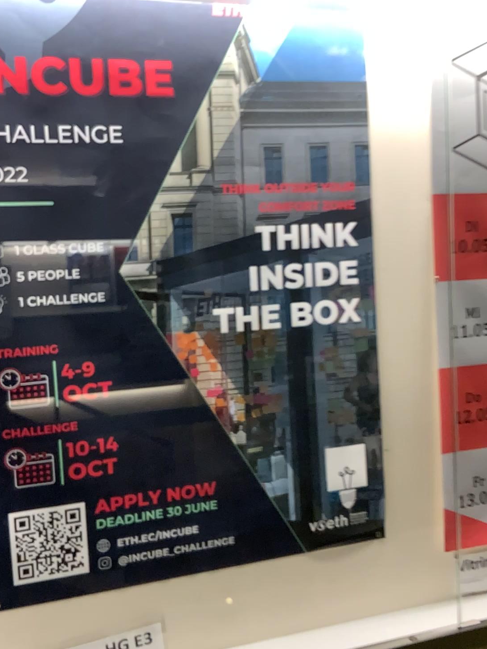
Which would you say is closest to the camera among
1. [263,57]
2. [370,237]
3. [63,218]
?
[63,218]

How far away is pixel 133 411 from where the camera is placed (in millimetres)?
1415

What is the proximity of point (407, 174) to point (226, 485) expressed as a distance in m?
0.77

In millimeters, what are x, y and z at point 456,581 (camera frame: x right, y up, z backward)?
(499, -601, -1685)

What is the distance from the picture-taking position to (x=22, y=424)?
1346 mm

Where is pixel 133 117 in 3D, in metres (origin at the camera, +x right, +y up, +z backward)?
(-0.21, 0.40, -1.37)

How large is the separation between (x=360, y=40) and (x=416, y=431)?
0.86 metres

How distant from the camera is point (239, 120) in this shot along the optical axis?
1.43m

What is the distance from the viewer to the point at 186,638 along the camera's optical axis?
1.49 metres

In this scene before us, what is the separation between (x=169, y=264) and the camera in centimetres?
141

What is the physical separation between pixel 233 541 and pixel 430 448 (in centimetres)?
49

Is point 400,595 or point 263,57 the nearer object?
point 263,57

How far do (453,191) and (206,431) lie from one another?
766 mm

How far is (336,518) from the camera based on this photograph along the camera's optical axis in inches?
61.7

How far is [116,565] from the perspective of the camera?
1429mm

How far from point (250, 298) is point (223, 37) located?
20.4 inches

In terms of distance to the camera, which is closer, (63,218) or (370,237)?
(63,218)

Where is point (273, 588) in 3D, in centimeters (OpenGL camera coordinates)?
(6, -56, -154)

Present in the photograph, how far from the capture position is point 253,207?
1454 mm

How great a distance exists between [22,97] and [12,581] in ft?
2.97

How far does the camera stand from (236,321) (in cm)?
147

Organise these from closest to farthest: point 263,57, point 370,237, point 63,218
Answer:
point 63,218 → point 263,57 → point 370,237

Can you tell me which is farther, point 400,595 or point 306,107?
point 400,595
